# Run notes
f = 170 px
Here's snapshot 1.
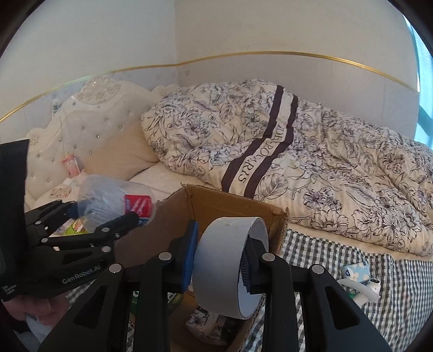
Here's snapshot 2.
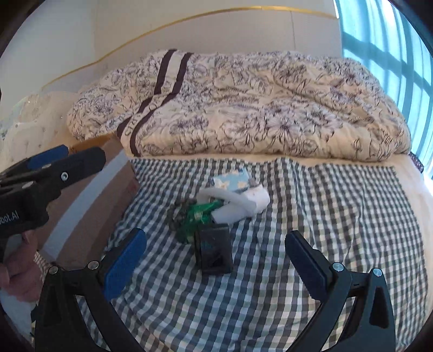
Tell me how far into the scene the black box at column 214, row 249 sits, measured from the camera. 20.0 cm
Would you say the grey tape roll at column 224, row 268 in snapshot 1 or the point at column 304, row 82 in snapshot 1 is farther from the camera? the point at column 304, row 82 in snapshot 1
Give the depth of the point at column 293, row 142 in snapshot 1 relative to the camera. 63.4 cm
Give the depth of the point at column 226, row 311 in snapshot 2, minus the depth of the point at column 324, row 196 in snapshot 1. -23.7 cm
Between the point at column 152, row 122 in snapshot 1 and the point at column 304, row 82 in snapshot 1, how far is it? 95.9 cm
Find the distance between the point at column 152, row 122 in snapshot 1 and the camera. 72.9 cm
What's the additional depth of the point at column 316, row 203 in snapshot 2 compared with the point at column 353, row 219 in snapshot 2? 5.8 cm
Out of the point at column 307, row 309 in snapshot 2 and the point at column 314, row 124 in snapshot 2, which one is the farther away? the point at column 314, row 124 in snapshot 2
